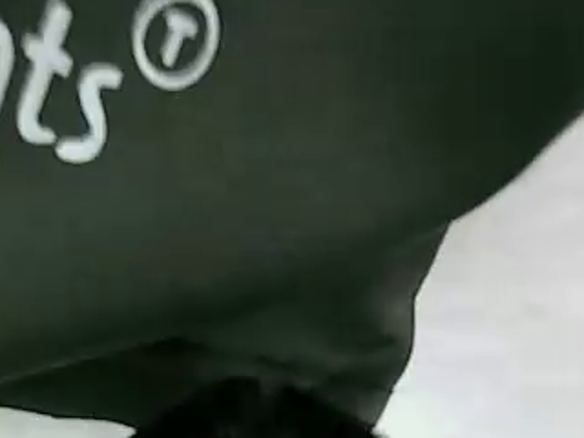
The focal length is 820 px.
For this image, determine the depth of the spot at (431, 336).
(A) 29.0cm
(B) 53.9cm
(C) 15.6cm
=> (C)
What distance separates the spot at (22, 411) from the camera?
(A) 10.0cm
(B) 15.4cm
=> (B)
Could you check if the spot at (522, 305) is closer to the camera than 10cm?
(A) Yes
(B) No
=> (B)
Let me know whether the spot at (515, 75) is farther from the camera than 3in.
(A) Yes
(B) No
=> (A)
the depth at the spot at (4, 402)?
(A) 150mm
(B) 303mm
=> (A)
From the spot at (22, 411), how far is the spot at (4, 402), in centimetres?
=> 0.5cm
